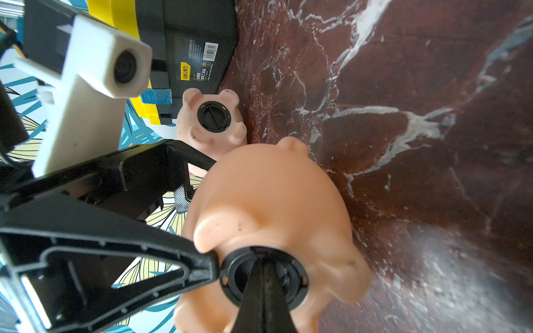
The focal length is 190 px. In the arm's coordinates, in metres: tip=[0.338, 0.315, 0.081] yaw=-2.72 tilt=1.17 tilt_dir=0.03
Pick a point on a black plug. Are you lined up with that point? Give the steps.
Black plug: pixel (230, 277)
Spot straight below the gripper: (262, 270)
Gap right in the picture ≈ 0.002 m
Gap up in the picture ≈ 0.002 m
Picture right, in the arm's axes = (cos(yaw), sin(yaw)) = (cos(-2.72), sin(-2.72)) = (-0.912, -0.409)
Picture up, in the arm's axes = (-sin(yaw), cos(yaw)) = (0.409, -0.912)
Move = gap right × picture right + gap up × picture up = 0.002 × (-0.912, -0.409) + 0.002 × (0.409, -0.912) = (-0.001, -0.003) m
New position = tip + move = (0.338, 0.315) + (-0.001, -0.003) = (0.337, 0.312) m
Distance to move = √((-0.001)² + (-0.003)²) = 0.003 m
Lined up (within 0.02 m)? 0.003 < 0.02, so yes
